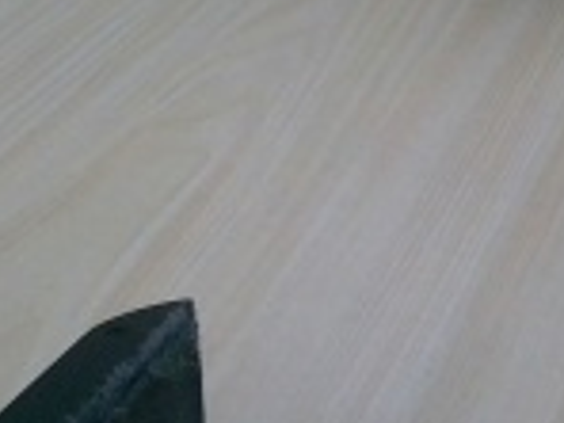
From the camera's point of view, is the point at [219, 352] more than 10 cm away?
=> Yes.
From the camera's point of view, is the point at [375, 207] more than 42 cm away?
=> No.
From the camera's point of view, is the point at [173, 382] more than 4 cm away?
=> Yes.
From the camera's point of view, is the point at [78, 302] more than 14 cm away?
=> Yes.
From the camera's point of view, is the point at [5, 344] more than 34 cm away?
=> No.
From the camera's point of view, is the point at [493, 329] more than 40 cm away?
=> No.
